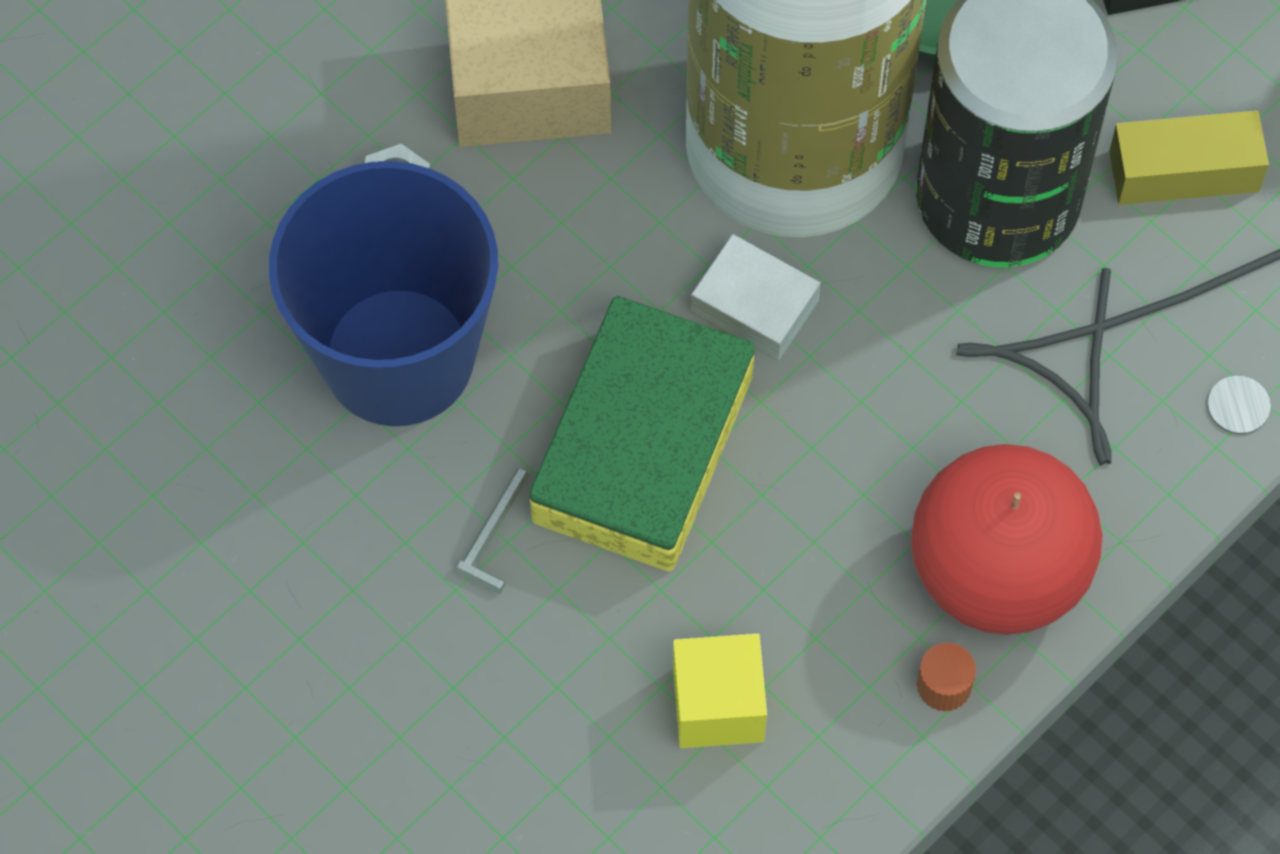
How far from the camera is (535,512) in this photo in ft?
4.340

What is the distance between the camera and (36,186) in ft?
4.574

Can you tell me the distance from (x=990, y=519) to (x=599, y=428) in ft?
0.511

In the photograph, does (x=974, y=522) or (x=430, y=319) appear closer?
(x=974, y=522)

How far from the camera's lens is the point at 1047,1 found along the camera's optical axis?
1.286m

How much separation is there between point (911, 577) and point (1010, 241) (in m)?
0.137

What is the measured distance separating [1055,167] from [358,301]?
277mm

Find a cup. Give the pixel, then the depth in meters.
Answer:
[387, 286], 1.368 meters

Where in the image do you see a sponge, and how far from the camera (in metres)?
(642, 433), 1.320 metres

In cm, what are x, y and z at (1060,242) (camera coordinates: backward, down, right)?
(-137.4, -7.3, 16.5)

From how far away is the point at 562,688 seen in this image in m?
1.310

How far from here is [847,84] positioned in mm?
1275

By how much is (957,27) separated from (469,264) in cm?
20.5

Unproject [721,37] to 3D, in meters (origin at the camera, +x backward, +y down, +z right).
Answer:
(-1.267, -0.141, 0.030)

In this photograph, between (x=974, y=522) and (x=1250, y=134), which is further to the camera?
(x=1250, y=134)

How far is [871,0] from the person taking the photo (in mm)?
1224

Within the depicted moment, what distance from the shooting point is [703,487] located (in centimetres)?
132.8

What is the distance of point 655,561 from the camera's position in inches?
52.03

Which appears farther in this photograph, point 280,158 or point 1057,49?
point 280,158
